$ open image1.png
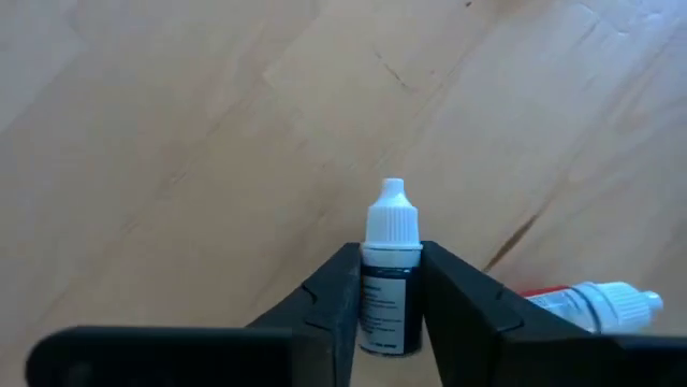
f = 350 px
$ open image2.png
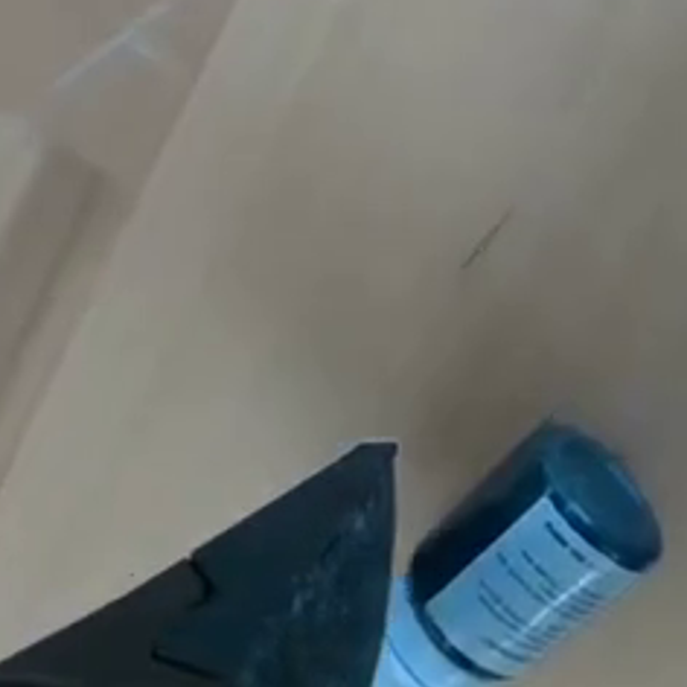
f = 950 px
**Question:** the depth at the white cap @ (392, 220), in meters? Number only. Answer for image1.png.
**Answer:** 0.099

